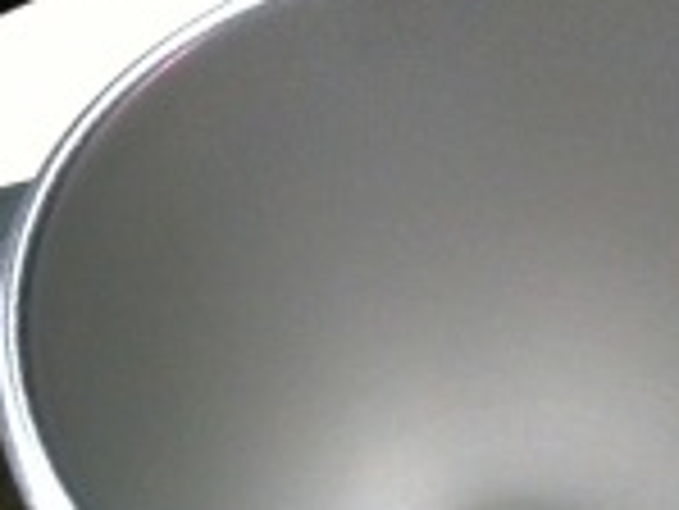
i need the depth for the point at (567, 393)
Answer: About 0.107 meters.
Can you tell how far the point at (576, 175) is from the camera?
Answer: About 0.097 meters.
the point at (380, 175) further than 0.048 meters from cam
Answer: Yes.
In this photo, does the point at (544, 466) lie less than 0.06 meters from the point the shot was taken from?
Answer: No.
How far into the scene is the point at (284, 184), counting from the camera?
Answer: About 0.093 meters.
